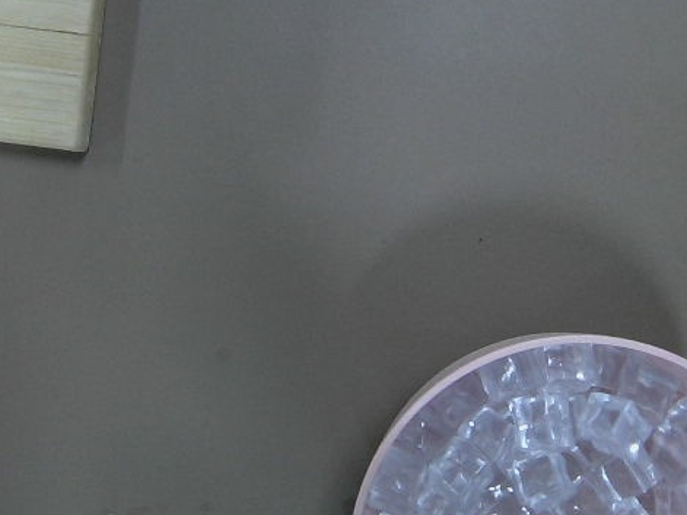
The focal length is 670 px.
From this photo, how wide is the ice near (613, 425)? approximately 3.3 cm
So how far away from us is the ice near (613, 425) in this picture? approximately 31.7 cm
